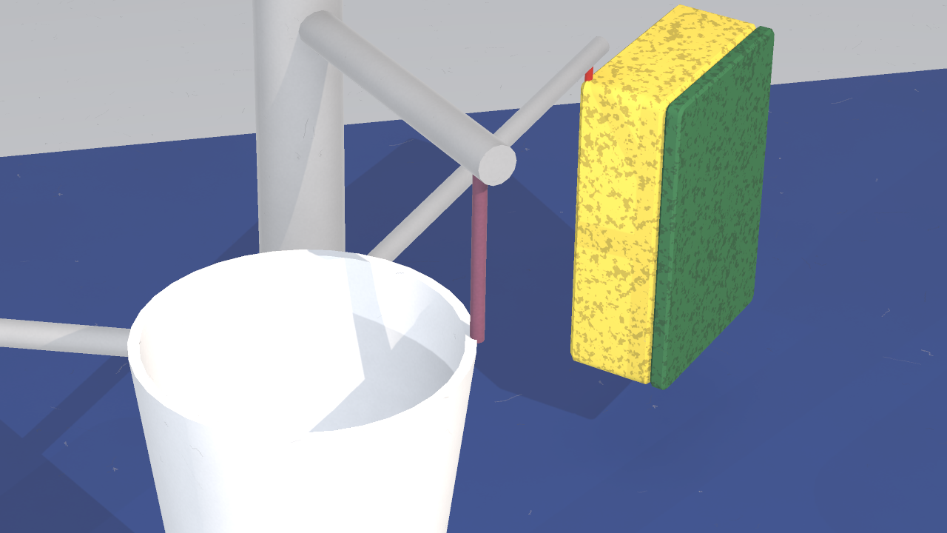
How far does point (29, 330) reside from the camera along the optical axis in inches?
31.82

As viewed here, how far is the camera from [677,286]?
0.97m

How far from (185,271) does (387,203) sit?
9.7 centimetres

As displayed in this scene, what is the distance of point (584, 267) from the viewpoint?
979mm

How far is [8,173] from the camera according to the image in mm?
1188

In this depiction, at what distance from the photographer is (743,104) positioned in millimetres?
976

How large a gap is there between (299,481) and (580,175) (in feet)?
0.99

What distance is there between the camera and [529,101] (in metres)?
0.91

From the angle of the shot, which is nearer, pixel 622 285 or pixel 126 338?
pixel 126 338

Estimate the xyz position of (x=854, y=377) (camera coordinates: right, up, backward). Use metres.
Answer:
(0.145, -0.042, -1.065)

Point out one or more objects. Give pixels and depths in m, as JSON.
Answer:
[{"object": "sponge", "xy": [669, 194], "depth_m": 0.945}]

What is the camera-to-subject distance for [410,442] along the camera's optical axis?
0.69m

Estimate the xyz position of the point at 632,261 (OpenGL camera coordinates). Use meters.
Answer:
(0.055, 0.002, -0.967)

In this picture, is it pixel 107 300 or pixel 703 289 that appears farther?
pixel 107 300

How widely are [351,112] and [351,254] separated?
6.471ft

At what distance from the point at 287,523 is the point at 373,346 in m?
0.08

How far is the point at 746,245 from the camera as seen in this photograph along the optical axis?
1.02 m

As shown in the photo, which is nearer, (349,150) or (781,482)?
(781,482)
